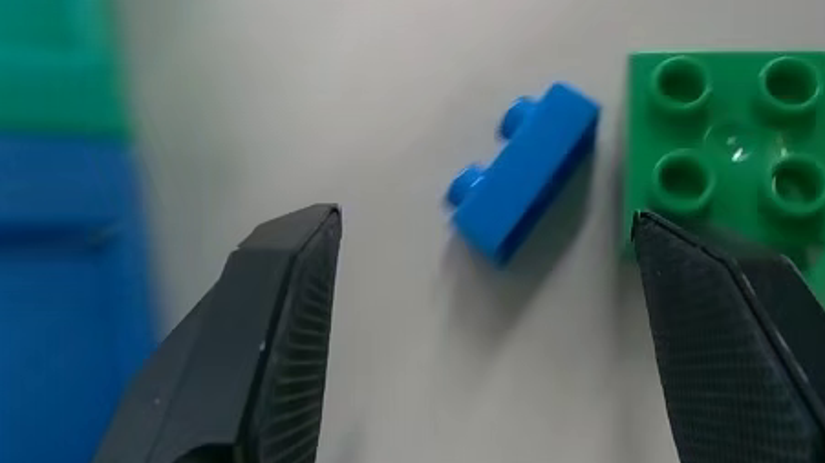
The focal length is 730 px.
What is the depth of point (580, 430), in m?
0.11
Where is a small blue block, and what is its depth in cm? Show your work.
Pixel: (524, 169)
Edges: (466, 240), (578, 91)
Apparent size = sqrt((578 - 466)**2 + (240 - 91)**2) = 186 px
Physical size ~ 3.1 cm
Distance = focal length * physical size / apparent size = 730 * 3.1 / 186 = 12.2 cm
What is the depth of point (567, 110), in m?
0.12
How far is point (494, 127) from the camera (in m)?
0.14
